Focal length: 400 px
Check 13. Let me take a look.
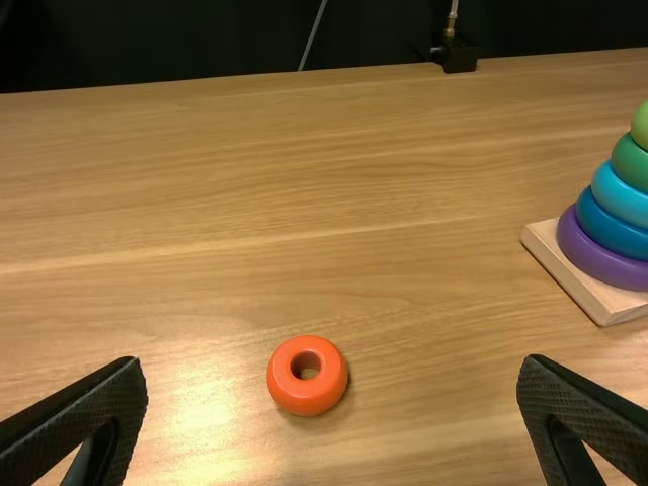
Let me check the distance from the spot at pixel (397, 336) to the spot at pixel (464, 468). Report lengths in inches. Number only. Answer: 3.1
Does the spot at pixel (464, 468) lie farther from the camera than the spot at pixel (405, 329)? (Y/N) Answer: N.
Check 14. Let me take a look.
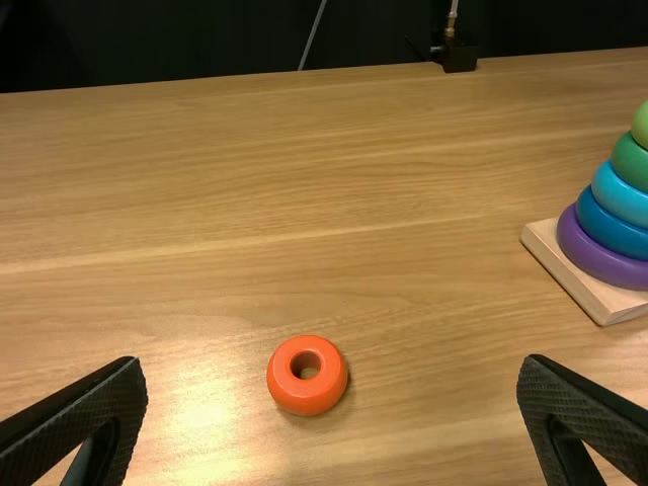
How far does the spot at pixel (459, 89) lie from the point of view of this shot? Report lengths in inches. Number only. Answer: 20.2
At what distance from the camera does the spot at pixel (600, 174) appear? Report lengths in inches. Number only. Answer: 9.3
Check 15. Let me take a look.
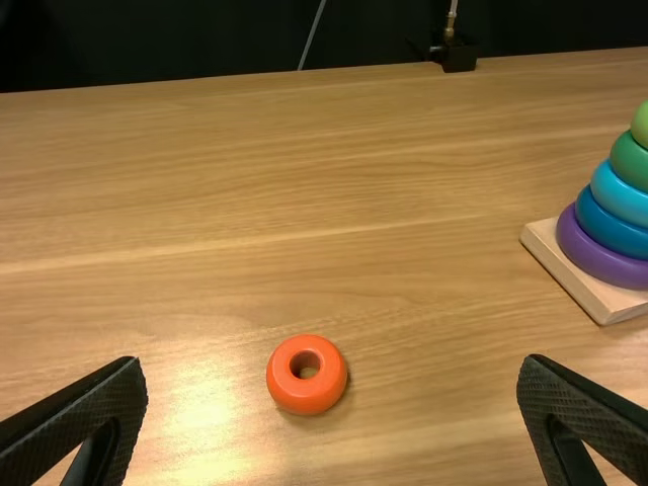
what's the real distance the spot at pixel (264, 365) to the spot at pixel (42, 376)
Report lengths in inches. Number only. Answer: 5.2
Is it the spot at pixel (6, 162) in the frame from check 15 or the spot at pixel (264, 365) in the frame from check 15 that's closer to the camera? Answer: spot at pixel (264, 365) in the frame from check 15
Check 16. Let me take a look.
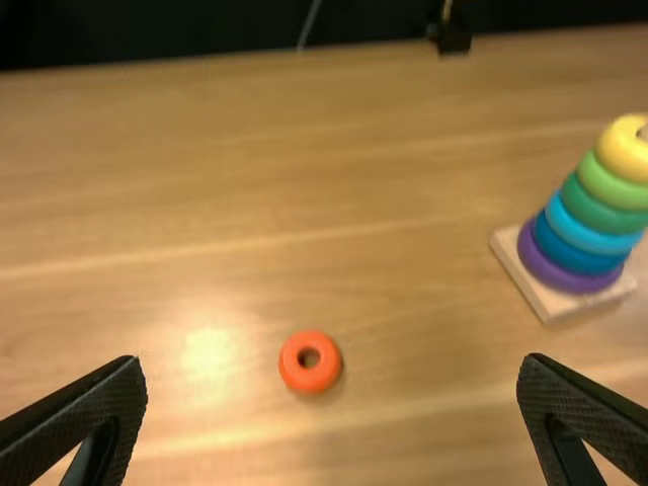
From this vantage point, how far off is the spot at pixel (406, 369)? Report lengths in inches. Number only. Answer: 11.4
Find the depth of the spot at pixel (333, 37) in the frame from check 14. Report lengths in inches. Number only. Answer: 24.0
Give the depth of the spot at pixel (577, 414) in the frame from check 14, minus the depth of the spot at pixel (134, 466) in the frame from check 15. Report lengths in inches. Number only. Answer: -5.1
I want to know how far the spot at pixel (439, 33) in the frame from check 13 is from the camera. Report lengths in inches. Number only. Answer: 22.7
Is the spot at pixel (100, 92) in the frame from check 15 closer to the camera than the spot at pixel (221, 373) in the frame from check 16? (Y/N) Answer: N.
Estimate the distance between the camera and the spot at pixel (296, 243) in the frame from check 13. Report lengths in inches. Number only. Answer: 12.1
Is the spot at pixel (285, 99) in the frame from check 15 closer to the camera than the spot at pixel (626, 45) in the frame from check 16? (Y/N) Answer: Y.
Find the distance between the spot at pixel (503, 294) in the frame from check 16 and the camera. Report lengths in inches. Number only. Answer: 12.9
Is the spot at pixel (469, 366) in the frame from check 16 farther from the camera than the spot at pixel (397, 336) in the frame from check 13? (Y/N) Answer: Y.
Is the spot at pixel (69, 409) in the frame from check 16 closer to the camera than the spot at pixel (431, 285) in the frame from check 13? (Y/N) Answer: Y.
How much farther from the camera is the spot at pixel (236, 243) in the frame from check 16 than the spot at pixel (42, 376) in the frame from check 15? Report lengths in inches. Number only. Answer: 5.3
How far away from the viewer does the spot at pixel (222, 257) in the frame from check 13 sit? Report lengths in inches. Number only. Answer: 11.8
